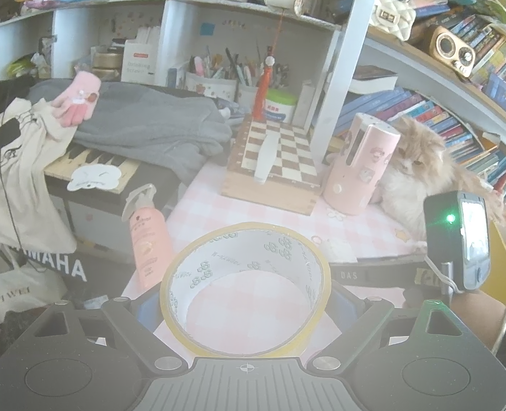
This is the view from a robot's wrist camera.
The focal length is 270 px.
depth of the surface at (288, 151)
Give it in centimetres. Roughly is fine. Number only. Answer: 49
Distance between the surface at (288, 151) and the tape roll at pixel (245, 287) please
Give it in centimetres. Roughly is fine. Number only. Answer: 29
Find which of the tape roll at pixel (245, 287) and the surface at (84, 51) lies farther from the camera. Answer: surface at (84, 51)
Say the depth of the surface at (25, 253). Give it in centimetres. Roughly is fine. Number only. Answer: 67
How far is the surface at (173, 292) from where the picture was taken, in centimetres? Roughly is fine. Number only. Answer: 12
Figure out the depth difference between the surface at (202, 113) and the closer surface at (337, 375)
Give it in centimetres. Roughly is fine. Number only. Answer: 41
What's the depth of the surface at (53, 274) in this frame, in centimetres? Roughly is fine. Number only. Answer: 77
